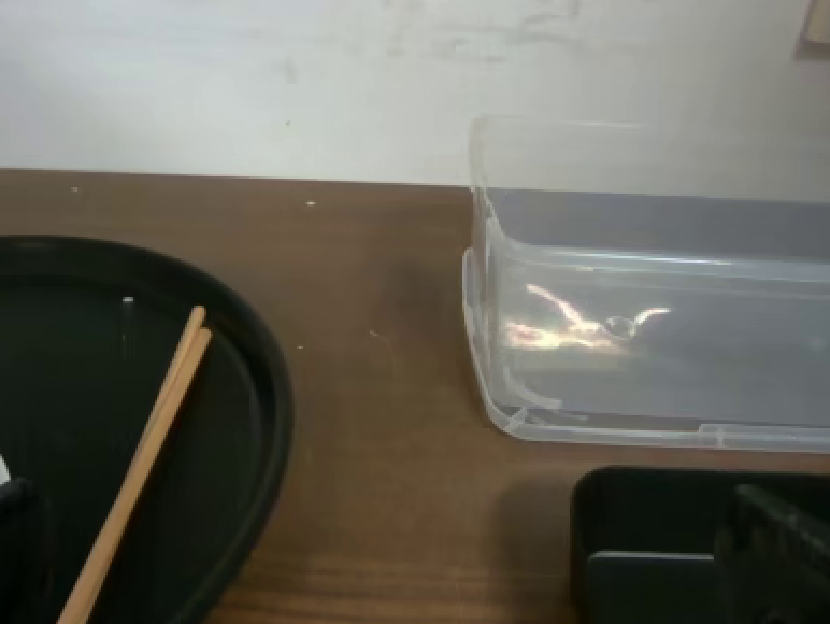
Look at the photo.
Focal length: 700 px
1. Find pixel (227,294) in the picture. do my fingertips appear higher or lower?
Lower.
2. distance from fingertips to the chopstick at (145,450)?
241 mm.
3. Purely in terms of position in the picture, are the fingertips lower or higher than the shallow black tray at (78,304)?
Lower.
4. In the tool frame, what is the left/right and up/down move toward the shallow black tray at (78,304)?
189 mm to the left, then 131 mm down.
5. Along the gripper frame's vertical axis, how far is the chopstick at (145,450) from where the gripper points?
132 mm down.
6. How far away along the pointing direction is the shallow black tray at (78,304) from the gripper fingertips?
307 mm.
